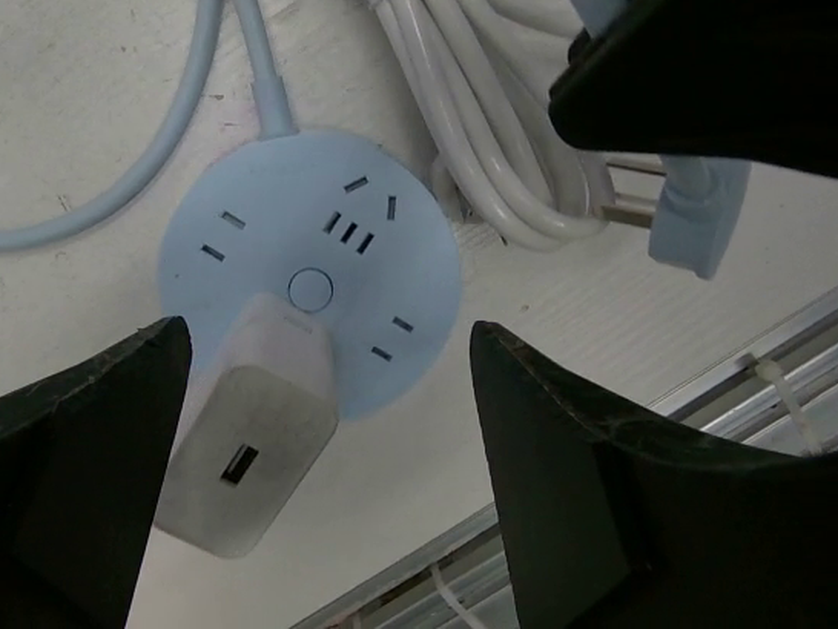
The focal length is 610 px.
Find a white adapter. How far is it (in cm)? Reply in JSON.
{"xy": [260, 418], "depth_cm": 15.0}
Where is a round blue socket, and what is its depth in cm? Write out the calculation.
Location: (310, 218)
Opposite edges: (164, 237), (458, 300)
Size in pixels = √((458 − 164)² + (300 − 237)²) = 301 px
Actual size ≈ 10.1 cm
Distance = focal length × actual size ÷ size in pixels = 610 × 10.1 ÷ 301 = 20.5 cm
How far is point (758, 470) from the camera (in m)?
0.04
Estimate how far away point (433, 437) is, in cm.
24.9
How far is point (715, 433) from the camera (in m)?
0.26
